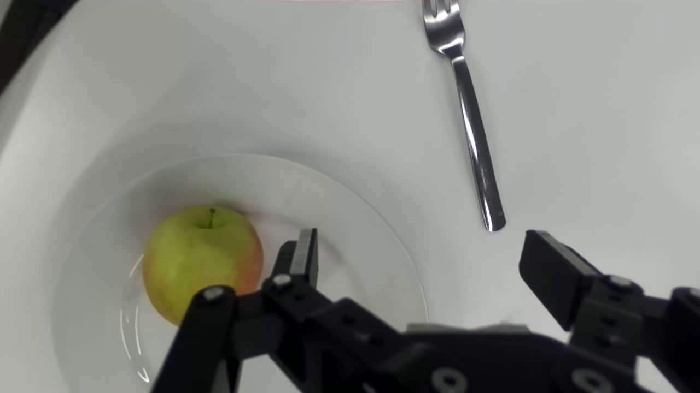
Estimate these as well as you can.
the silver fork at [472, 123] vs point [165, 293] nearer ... point [165, 293]
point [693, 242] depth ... 11 inches
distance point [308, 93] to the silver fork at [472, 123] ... 4 inches
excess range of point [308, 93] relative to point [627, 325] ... 7 inches
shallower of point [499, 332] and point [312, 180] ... point [499, 332]
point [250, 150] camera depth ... 10 inches
